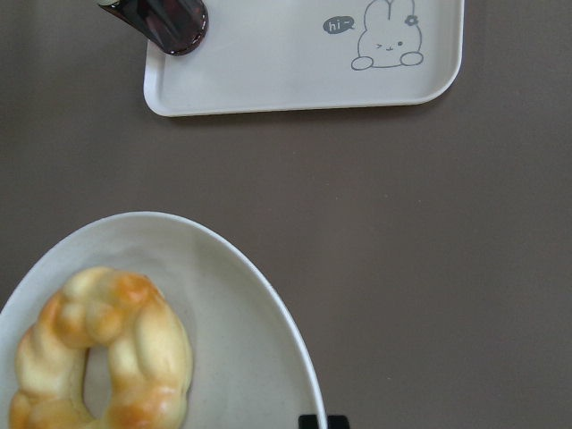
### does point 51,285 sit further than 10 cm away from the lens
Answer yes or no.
Yes.

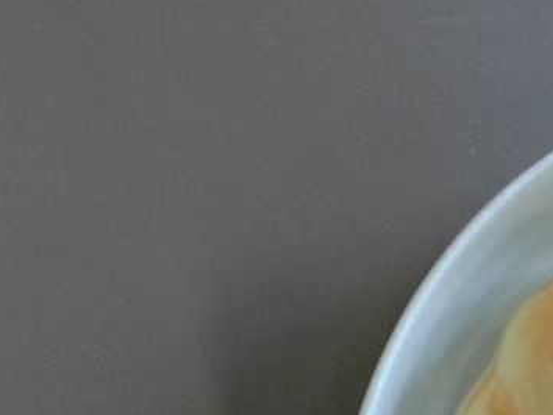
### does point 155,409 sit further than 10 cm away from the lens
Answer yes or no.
Yes.

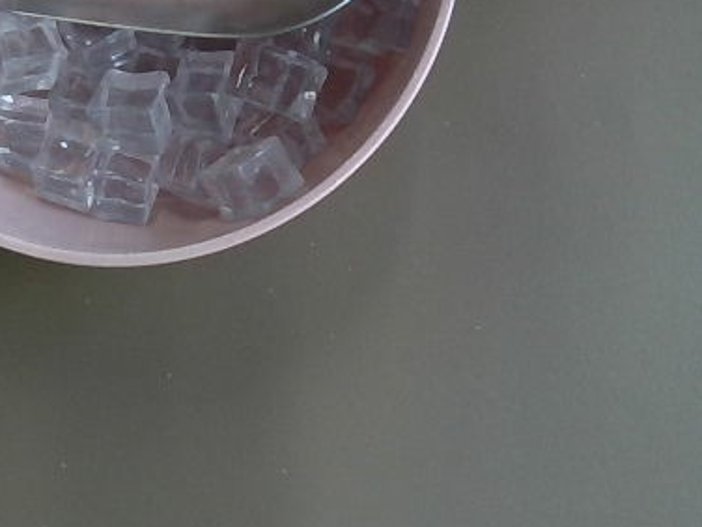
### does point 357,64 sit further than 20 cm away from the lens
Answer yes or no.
Yes.

